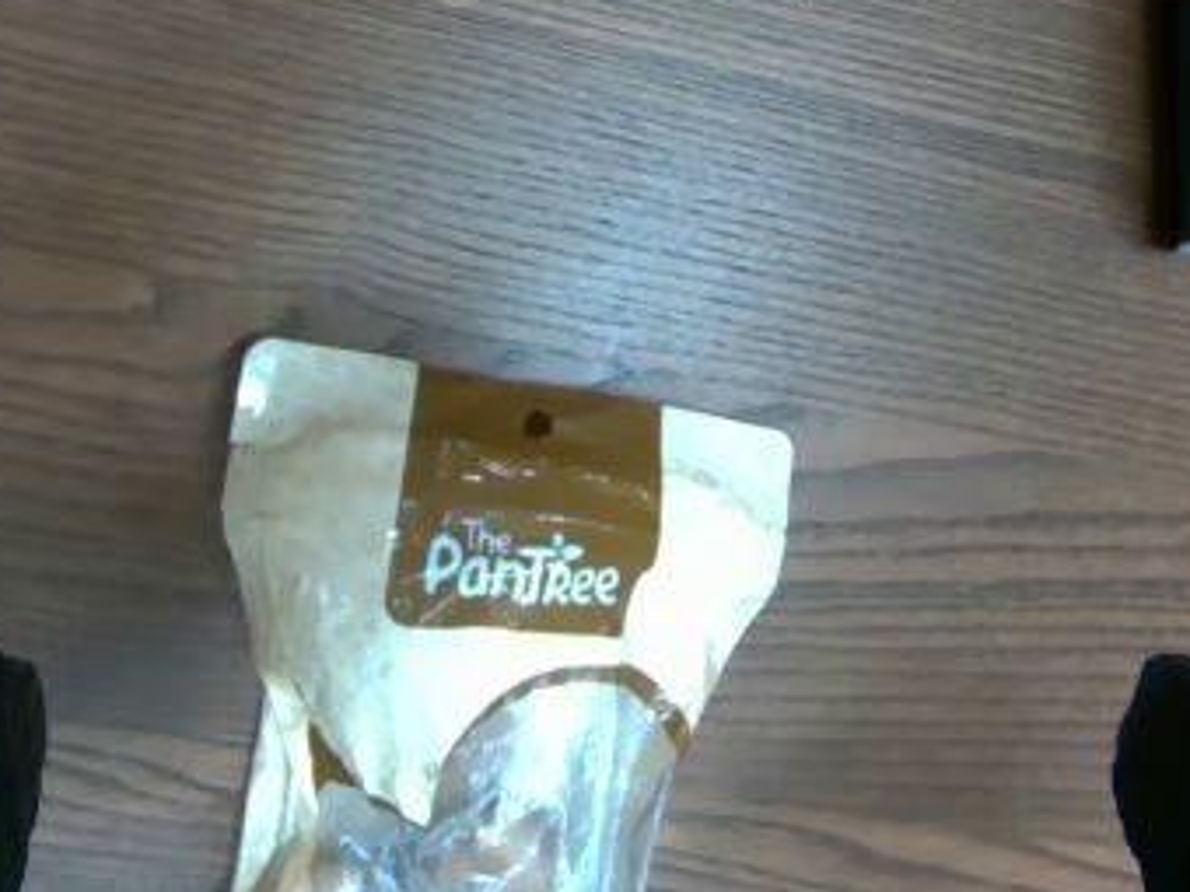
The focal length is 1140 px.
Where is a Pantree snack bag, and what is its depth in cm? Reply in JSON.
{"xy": [505, 540], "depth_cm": 28.5}
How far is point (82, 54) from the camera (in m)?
0.299
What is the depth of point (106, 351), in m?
0.302
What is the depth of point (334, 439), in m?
0.285
